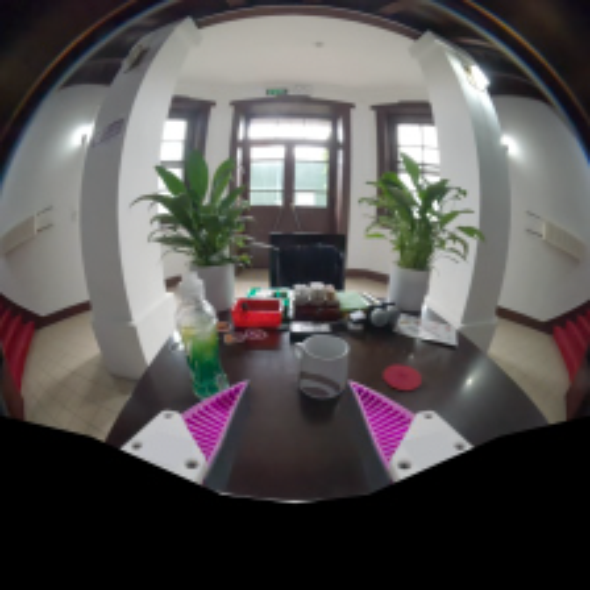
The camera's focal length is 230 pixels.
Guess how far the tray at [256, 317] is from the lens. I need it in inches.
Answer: 24.5 inches
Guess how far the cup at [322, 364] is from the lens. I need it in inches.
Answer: 14.6 inches
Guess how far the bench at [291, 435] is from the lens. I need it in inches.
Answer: 12.2 inches
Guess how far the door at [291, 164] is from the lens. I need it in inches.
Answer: 130.9 inches
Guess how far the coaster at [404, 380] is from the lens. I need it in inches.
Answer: 16.6 inches
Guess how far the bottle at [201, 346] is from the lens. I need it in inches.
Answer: 12.7 inches
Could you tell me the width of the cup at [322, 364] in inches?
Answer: 3.1 inches
